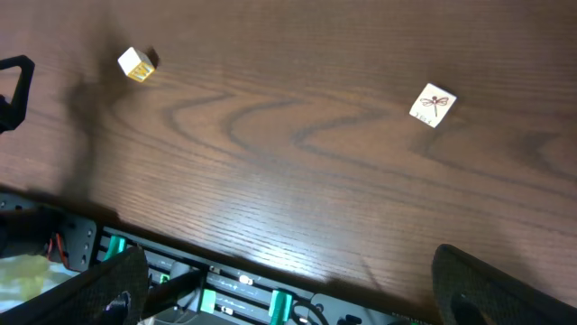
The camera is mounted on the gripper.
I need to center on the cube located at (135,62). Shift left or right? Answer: left
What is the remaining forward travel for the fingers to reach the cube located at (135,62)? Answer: ~34.7 centimetres
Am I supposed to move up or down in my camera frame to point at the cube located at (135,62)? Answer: up
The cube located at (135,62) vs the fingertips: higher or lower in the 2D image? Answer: higher
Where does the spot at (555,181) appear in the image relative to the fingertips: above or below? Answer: above
